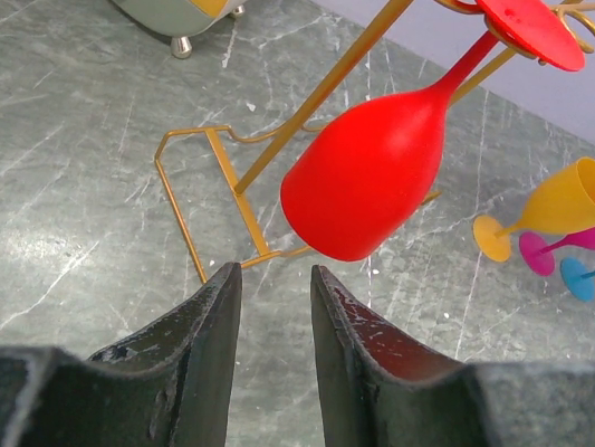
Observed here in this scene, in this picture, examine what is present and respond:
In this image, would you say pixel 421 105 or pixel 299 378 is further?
pixel 299 378

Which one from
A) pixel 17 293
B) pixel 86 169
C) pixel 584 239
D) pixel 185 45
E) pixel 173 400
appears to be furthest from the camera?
pixel 584 239

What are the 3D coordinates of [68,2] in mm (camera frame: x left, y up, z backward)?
(267, 257, -493)

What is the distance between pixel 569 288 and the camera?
70.2 cm

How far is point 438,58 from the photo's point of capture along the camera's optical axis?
0.800 m

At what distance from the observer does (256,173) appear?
40.0cm

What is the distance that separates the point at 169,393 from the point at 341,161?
20.3 centimetres

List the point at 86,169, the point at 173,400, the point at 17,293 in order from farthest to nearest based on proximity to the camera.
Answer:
the point at 86,169 > the point at 17,293 > the point at 173,400

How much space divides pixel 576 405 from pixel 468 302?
593 mm

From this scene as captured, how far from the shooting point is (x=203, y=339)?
86mm

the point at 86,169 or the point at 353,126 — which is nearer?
the point at 353,126

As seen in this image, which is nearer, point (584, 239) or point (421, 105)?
point (421, 105)

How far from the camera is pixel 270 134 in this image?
0.546m

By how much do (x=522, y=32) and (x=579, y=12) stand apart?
101 mm

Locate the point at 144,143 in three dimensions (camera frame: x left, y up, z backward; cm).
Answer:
(16.5, 8.6, -46.3)

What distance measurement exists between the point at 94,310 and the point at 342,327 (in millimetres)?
339

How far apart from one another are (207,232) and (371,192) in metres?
0.248

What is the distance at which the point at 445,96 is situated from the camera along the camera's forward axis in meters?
0.230

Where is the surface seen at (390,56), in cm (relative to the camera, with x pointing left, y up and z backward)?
(-15.7, 28.4, -74.6)

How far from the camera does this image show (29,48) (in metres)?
0.448

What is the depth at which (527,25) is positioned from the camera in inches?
7.62

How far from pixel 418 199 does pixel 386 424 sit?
0.702 feet

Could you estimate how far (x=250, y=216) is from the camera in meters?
0.433
